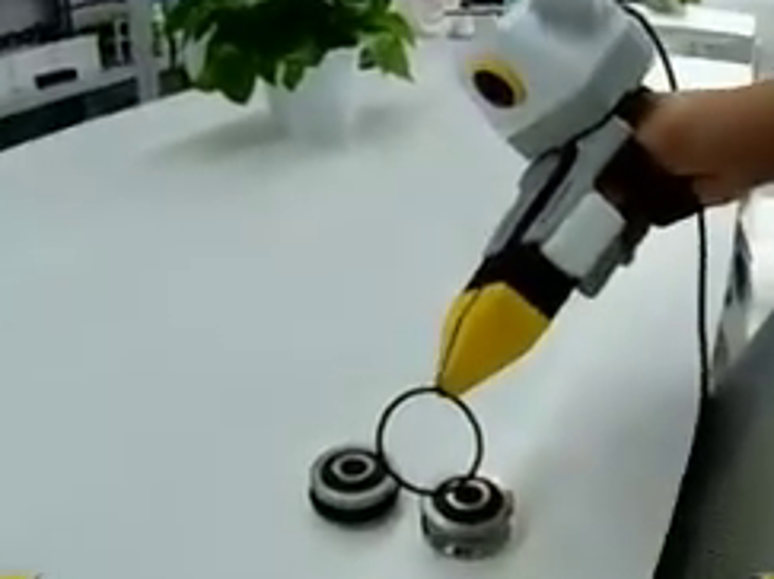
What's the small metal wheel located at <351, 478>'s width (inches)? roughly 1.6 in
Could you work out the distance between the leafy plant located at <259, 17> and the small metal wheel located at <351, 478> (inches)? roughly 29.3 in
closer one? the small metal wheel located at <351, 478> / the leafy plant located at <259, 17> the small metal wheel
